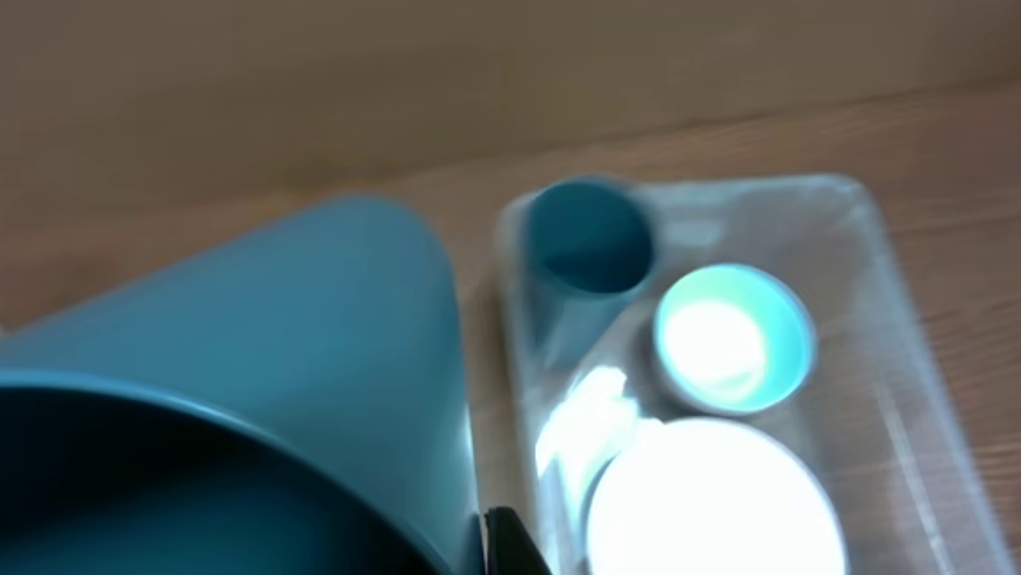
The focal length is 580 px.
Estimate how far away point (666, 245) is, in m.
0.470
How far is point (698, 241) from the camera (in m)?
0.472
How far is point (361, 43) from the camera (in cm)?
45.2
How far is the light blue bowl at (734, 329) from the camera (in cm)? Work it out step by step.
Real size ≈ 12.4 cm
Edges: (734, 265), (734, 415)
Size in pixels = 415 − 265 = 150 px
Depth = focal length × real size ÷ size in pixels = 580 × 12.4 ÷ 150 = 47.9 cm
